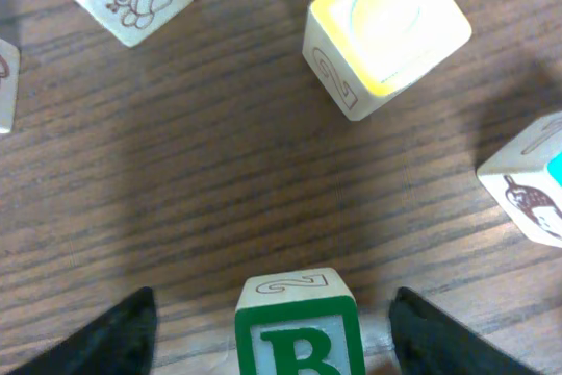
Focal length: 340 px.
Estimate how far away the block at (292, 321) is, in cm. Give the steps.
Physical span: about 3.0 cm
Endpoints: (235, 321), (358, 321)
Span in pixels = 358 - 235 = 123 px
Distance from the camera = focal length * physical span / span in pixels = 340 * 3.0 / 123 = 8.3 cm
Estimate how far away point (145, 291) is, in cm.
9.2
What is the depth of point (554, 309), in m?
0.109
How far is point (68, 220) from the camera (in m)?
0.114
